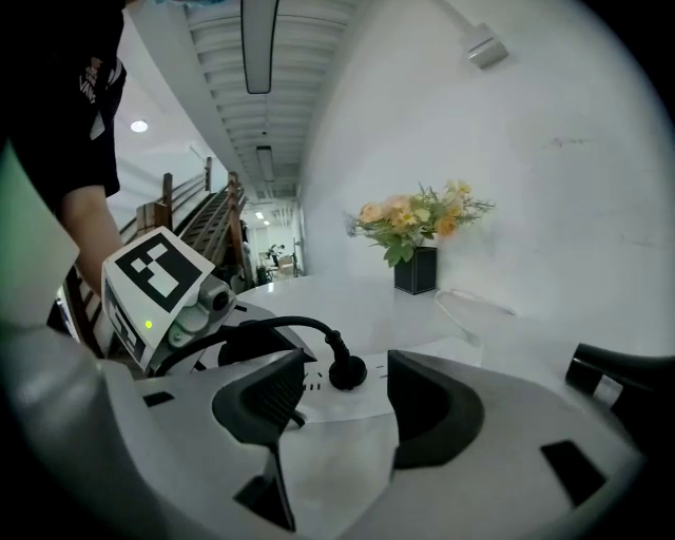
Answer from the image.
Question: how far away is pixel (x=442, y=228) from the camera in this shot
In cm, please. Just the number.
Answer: 23.8

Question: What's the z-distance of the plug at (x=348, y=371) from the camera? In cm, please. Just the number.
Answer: 12.1

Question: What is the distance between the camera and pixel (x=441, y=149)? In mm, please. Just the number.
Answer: 322

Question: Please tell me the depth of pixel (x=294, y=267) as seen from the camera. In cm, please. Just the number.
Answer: 333.8

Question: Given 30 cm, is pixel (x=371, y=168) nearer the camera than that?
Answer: No.

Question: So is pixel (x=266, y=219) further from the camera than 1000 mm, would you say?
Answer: Yes.

